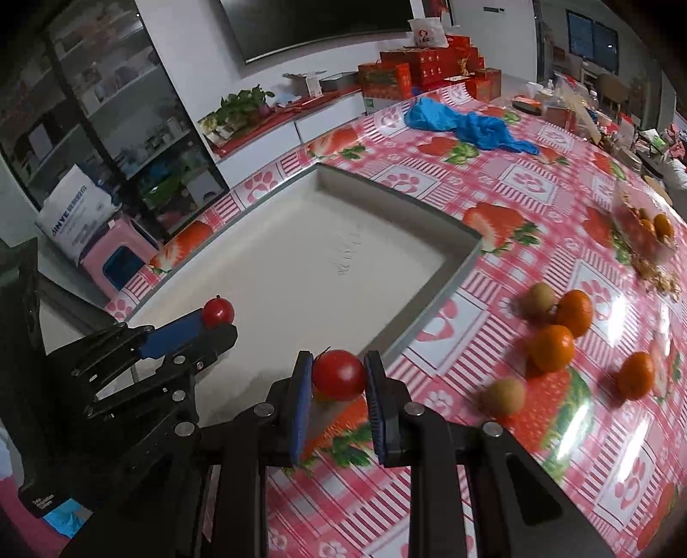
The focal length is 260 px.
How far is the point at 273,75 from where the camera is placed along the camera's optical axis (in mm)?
1279

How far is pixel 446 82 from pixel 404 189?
2.066 meters

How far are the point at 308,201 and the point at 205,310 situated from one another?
19.0 centimetres

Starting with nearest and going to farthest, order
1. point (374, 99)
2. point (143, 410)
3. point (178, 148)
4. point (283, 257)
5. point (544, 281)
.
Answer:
point (143, 410) → point (544, 281) → point (283, 257) → point (178, 148) → point (374, 99)

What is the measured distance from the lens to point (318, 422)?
14.7 cm

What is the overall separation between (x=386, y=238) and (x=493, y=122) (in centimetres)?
31.2

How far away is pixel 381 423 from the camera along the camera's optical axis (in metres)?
0.075

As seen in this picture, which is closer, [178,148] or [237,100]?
[178,148]

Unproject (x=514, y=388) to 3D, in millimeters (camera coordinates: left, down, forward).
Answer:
(-107, 57, 125)

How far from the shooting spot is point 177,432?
6.2cm

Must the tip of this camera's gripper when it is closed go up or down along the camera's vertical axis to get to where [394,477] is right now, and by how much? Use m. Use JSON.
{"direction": "down", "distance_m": 0.079}

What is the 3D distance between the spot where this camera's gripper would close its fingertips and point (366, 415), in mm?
58

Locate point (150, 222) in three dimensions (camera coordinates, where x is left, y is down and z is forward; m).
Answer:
(1.024, -0.392, 1.152)

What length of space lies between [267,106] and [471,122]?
1.509m

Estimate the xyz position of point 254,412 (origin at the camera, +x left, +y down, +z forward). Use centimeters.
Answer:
(2.7, 3.9, 7.7)

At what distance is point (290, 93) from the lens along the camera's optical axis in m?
1.447

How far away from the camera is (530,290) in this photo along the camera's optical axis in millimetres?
163

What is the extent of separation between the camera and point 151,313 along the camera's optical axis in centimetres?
23.6

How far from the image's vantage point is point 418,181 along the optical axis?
0.284m

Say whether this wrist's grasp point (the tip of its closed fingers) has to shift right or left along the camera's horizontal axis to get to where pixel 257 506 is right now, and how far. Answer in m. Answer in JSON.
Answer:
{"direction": "left", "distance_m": 0.019}

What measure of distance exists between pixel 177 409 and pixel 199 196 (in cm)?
152.1

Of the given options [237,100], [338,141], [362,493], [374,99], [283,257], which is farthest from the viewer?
[374,99]

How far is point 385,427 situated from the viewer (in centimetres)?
7.2

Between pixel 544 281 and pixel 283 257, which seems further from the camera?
pixel 283 257

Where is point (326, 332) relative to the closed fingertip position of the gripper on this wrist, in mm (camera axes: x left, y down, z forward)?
(9, -8, 69)

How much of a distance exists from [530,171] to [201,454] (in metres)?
0.429

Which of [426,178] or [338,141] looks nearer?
[426,178]
